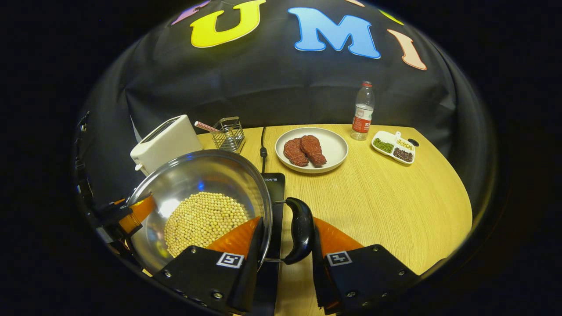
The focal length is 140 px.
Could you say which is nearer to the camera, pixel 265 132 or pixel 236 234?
pixel 236 234

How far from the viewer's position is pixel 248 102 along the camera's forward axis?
48.6 centimetres

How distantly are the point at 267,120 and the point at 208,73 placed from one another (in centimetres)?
33.5

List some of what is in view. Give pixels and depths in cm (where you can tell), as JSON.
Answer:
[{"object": "wire basket", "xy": [228, 131]}, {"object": "divided dish", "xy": [393, 147], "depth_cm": 36.0}, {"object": "bottle", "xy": [363, 112], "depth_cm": 36.3}, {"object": "black induction cooktop", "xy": [274, 184], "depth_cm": 27.4}, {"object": "white toaster", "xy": [164, 140], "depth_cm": 25.7}, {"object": "steel pot", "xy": [193, 180], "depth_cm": 22.8}]

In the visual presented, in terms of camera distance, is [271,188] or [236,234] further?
[271,188]

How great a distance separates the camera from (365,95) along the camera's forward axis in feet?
1.088

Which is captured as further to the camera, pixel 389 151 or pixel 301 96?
pixel 301 96

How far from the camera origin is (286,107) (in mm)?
499

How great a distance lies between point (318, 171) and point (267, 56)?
467 millimetres

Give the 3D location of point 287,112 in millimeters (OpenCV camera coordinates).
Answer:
(21, -214, 512)

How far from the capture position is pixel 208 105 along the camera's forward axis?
0.490 meters

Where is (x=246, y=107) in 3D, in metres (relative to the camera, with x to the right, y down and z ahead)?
(-0.136, -0.236, 0.501)

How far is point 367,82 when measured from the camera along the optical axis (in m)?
0.307

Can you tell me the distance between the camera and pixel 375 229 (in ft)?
0.660

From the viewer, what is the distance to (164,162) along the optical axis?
10.09 inches

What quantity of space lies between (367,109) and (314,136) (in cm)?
20.7

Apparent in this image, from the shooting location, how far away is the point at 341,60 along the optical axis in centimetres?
35.0

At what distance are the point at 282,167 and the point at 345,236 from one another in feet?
0.944
